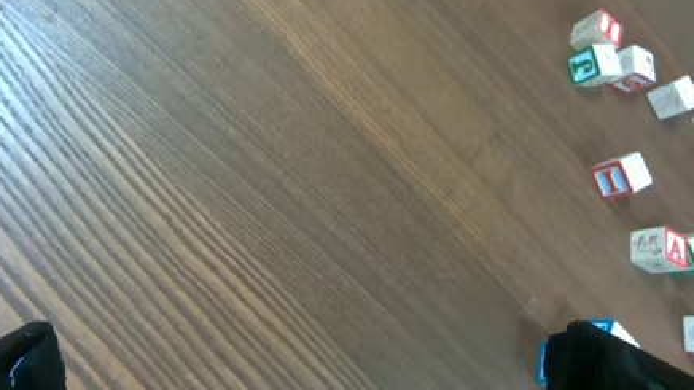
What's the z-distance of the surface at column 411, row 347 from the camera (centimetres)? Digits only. 33.9
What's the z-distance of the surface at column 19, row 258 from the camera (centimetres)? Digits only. 24.5
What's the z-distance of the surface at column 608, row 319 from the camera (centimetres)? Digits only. 39.5
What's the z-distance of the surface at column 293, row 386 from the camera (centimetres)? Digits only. 29.7
